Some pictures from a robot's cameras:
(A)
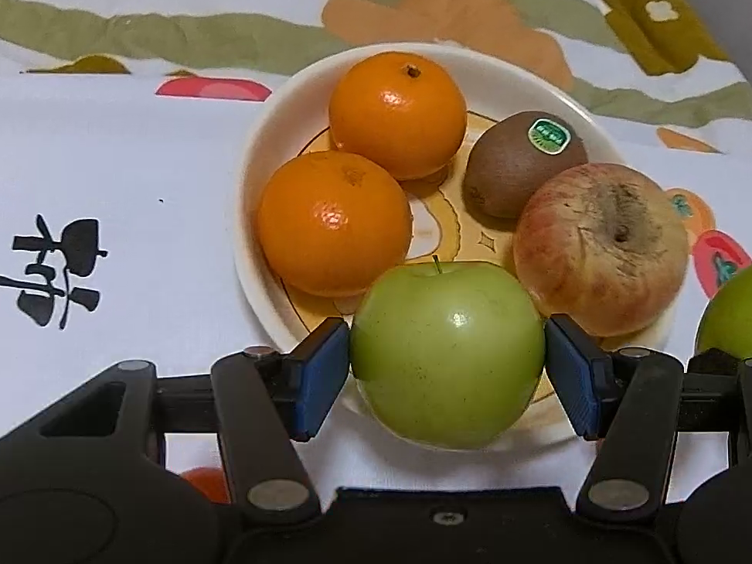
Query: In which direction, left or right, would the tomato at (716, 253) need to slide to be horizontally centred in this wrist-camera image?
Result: left
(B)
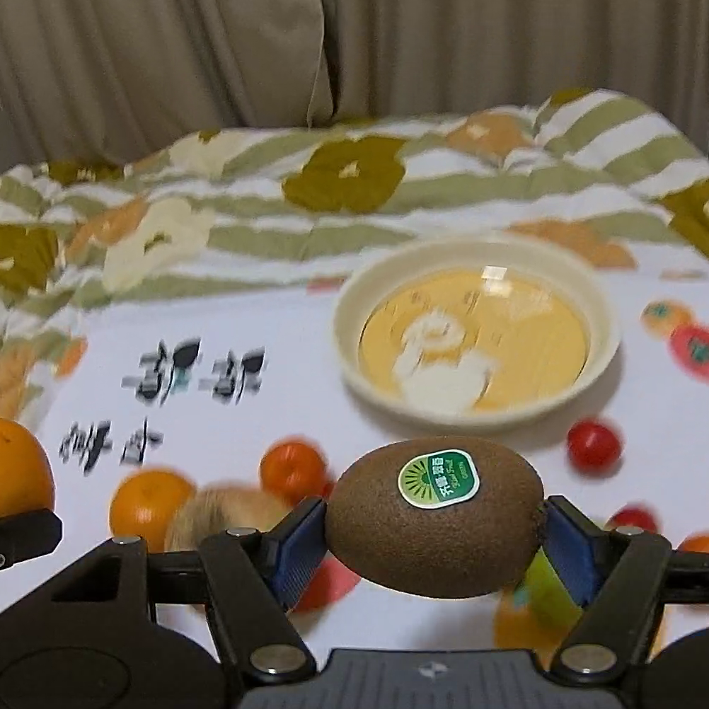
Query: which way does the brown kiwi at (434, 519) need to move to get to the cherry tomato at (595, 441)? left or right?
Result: right
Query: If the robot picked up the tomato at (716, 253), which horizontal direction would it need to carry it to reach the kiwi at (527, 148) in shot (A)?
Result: left
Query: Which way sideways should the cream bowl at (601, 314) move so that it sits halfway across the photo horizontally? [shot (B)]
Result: left
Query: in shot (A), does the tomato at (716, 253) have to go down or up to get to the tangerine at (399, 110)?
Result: up
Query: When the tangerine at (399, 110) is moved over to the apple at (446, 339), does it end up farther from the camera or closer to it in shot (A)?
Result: closer
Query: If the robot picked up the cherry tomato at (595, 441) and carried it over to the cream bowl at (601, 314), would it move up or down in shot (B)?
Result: up
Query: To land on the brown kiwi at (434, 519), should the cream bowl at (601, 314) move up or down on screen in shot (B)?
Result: down
